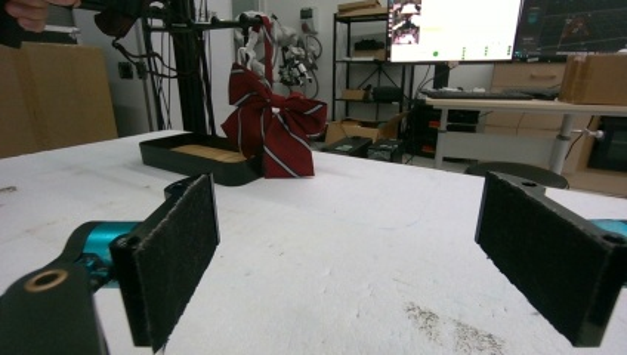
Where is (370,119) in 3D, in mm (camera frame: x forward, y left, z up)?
(3388, -600, 608)

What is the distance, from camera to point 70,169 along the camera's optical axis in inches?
17.36

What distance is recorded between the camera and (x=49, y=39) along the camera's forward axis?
5.929 ft

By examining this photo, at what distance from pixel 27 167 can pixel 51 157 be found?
6.0 centimetres

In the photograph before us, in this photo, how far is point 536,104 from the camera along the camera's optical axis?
4.109ft

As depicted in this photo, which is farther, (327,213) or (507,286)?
(327,213)

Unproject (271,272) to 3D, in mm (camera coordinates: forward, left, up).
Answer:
(221, 29, -66)

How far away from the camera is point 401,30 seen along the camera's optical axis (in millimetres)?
1624

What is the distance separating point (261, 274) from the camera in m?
0.22

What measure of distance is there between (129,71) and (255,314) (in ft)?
7.41

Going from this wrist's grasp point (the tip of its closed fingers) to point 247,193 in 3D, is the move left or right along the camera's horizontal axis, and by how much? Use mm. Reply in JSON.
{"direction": "left", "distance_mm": 82}

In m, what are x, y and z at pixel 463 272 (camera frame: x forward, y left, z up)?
(0.221, -0.104, -0.067)

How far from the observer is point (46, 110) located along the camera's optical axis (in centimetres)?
159.5

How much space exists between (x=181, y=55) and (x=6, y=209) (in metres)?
1.22

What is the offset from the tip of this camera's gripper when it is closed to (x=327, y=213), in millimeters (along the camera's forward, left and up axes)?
(198, -5, -29)

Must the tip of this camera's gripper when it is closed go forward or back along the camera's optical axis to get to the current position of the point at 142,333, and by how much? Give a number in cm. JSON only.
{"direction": "back", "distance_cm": 5.0}

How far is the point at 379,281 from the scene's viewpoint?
212 mm

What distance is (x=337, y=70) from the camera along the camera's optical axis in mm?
3420

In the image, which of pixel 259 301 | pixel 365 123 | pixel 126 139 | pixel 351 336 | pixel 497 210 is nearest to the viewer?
pixel 497 210

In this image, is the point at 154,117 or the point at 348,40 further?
the point at 348,40

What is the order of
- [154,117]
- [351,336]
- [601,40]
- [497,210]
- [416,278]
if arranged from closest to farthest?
[497,210] → [351,336] → [416,278] → [601,40] → [154,117]

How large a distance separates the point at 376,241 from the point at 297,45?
131.14 inches

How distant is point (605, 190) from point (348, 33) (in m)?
2.35

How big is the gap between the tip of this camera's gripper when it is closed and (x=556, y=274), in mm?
63

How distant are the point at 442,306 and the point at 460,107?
1311 millimetres

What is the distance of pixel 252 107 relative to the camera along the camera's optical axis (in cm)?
39.9

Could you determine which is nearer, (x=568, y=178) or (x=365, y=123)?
(x=568, y=178)
